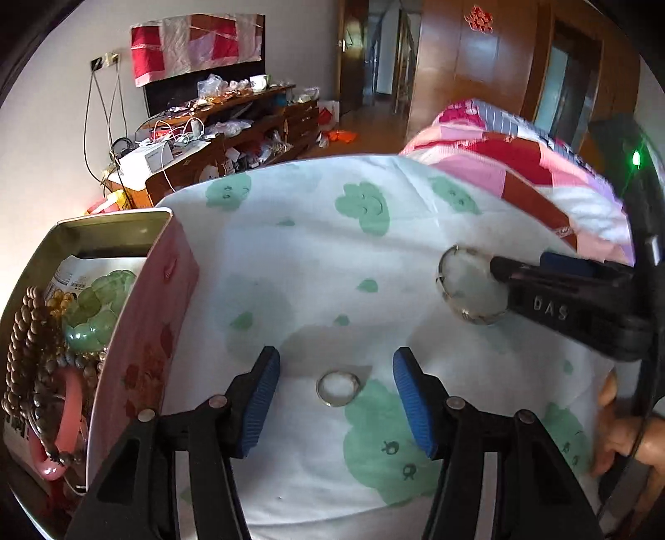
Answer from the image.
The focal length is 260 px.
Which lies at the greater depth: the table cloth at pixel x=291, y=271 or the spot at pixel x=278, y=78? I'd go with the spot at pixel x=278, y=78.
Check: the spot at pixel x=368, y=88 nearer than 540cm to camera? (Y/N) Y.
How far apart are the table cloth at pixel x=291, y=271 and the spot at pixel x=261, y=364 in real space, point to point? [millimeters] My estimate is 70mm.
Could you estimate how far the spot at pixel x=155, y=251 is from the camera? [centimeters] 9.8cm from the camera.
